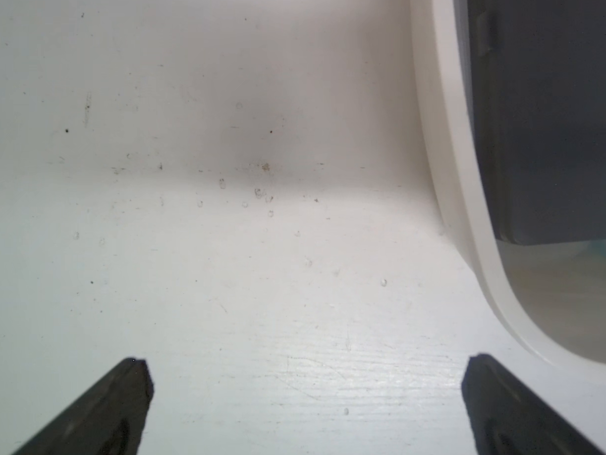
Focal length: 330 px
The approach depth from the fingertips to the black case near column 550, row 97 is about 4.0 inches.
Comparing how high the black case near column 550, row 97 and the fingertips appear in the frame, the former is higher.
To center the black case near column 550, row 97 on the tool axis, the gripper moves 4.6 inches to the right and 2.0 inches up.
